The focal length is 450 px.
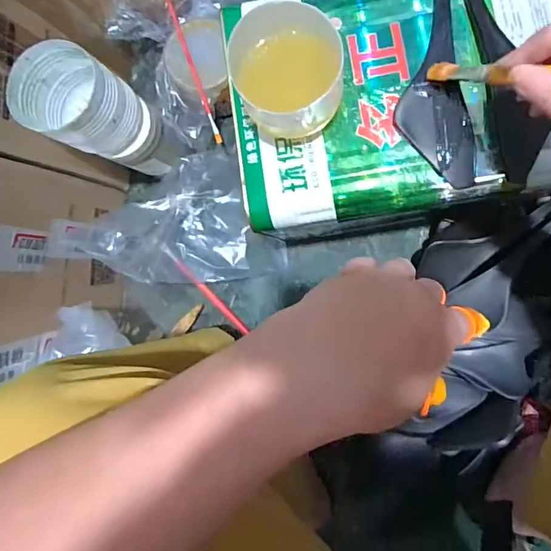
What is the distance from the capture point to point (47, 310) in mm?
541

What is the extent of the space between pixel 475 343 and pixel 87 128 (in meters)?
0.503

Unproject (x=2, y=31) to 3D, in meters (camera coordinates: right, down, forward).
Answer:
(-0.271, -0.246, 0.444)

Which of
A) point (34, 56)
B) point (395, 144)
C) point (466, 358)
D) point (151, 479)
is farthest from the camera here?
point (466, 358)

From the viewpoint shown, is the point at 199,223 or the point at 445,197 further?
the point at 199,223

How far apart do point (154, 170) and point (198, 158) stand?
7.3 cm

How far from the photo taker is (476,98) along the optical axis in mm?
375

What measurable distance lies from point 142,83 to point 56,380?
53.3 centimetres

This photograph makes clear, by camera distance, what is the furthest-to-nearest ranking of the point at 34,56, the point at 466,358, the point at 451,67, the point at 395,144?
1. the point at 466,358
2. the point at 34,56
3. the point at 395,144
4. the point at 451,67

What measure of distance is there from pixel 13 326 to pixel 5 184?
14.7cm

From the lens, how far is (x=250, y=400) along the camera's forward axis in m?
0.190

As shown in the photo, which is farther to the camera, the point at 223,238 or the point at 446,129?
the point at 223,238

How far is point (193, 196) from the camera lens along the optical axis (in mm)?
587

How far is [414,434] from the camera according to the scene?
0.588 m

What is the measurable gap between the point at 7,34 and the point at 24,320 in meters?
0.295

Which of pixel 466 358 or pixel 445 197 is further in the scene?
pixel 466 358

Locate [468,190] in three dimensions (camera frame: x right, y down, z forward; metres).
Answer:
(0.178, -0.078, 0.392)

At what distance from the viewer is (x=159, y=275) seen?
0.586 m

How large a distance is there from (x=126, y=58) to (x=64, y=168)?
223 millimetres

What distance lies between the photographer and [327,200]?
0.406 meters

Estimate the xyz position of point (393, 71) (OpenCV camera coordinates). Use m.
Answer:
(0.110, -0.190, 0.384)

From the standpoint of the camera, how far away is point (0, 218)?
0.502m

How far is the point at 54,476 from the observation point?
0.204m
